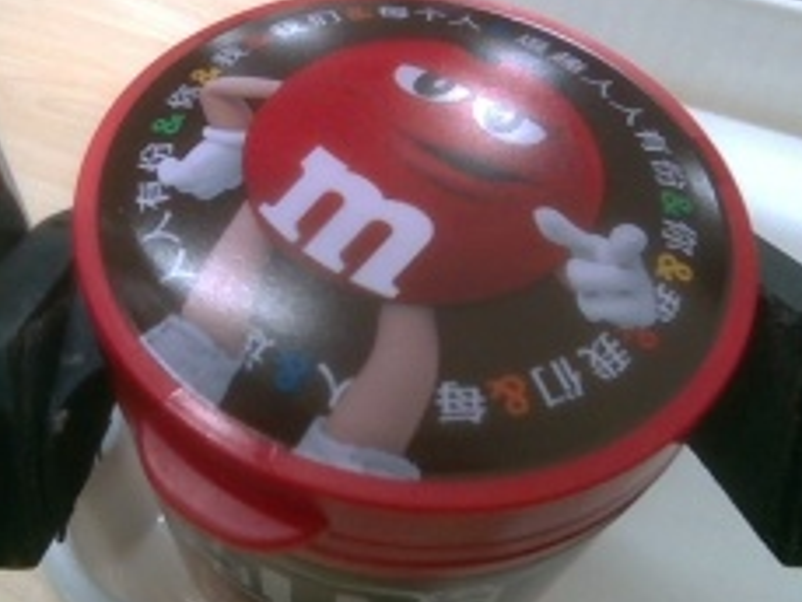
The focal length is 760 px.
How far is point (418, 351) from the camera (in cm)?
6.5
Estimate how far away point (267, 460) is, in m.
0.059
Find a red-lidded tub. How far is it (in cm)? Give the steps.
Location: (418, 243)
Endpoints: (89, 302), (754, 302)
Size in the image = 754 - 89 = 665 px
Physical size ~ 6.2 cm
Distance from the camera = focal length * physical size / size in the image = 760 * 6.2 / 665 = 7.1 cm
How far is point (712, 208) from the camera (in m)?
0.079
